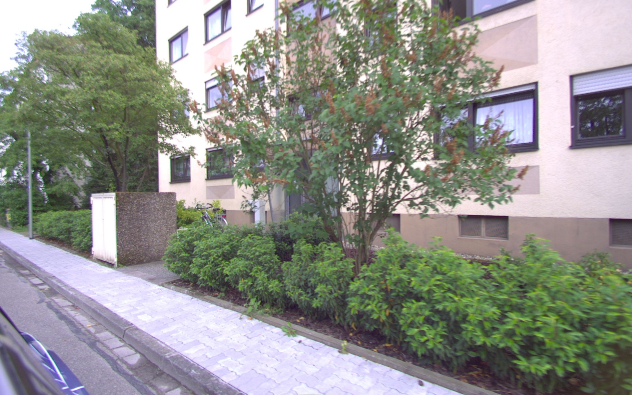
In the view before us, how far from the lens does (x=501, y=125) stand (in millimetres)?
3254

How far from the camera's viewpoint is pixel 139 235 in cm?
715

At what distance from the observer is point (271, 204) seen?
998 cm

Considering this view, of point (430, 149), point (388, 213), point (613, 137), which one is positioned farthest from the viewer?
point (613, 137)

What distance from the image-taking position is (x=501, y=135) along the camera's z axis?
3.61m

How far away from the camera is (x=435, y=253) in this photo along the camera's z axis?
7.11 m

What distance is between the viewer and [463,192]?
305cm

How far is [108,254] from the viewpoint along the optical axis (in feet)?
23.2

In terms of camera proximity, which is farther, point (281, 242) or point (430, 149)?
point (281, 242)

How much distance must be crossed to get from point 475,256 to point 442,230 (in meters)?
0.83

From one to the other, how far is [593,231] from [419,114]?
4.85 m

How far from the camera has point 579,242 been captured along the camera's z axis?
5.67m

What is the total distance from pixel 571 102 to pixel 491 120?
388cm

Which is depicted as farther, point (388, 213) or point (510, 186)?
point (388, 213)

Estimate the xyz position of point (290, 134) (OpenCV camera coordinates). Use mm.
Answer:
(-246, -727, 3981)

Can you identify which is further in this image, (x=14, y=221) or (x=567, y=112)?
(x=14, y=221)

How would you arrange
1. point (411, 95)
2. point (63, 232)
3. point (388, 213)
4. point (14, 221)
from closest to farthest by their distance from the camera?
point (411, 95) < point (388, 213) < point (63, 232) < point (14, 221)

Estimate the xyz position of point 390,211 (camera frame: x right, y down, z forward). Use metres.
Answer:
(0.90, 0.17, 3.71)

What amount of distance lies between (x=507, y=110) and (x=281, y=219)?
465 centimetres

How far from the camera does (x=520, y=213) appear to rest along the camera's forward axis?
6.20 m

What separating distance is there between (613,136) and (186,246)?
30.6 ft

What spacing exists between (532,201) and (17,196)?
849 inches

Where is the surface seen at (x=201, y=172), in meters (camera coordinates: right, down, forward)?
(-4.59, -0.96, 13.76)
